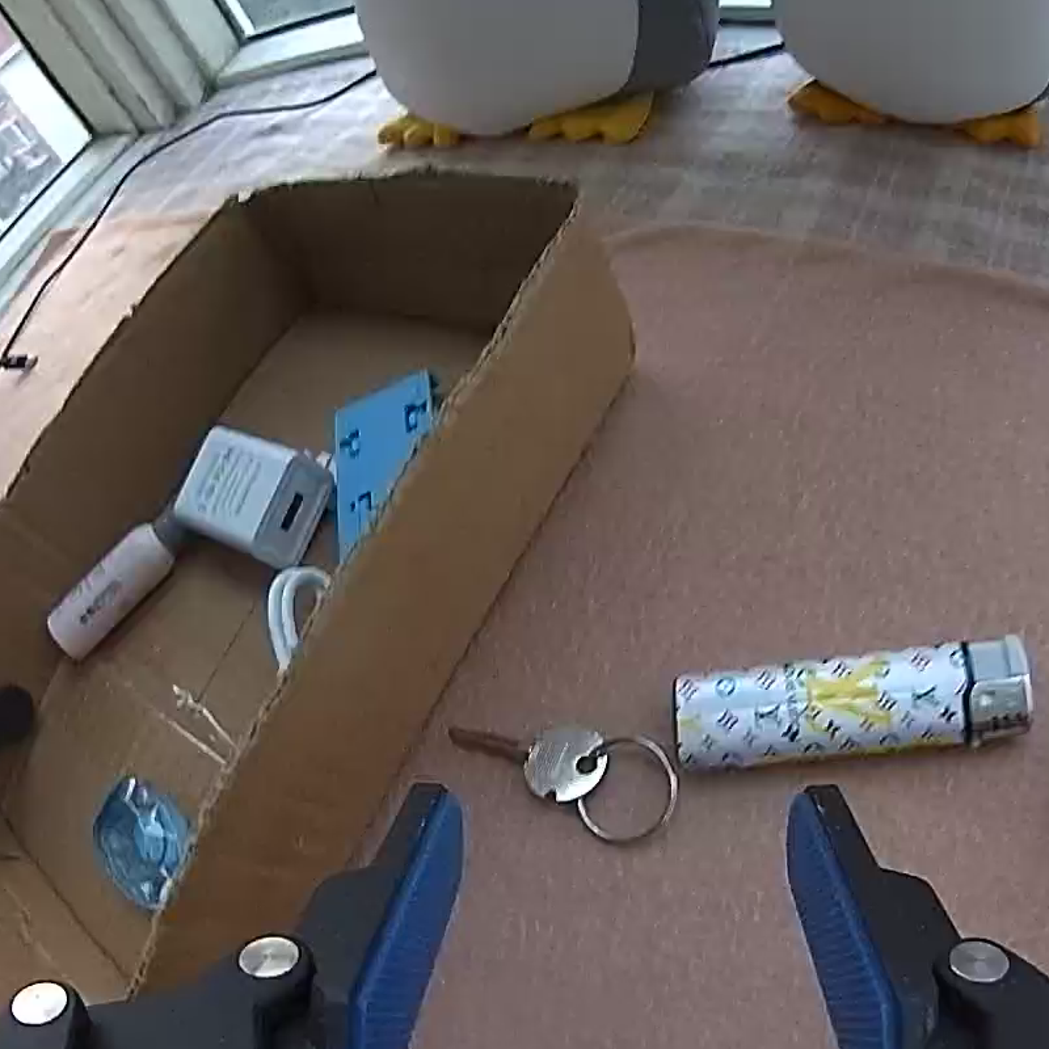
Query: Measured side to side, is the patterned lighter @ <956, 691> larger than 3.3cm? Write 1 for yes and 0 for no.
Result: 0
Query: Compute the depth of the patterned lighter @ <956, 691> in camera coordinates. Report lengths in cm. No need to be exact. Digits only.
Result: 17
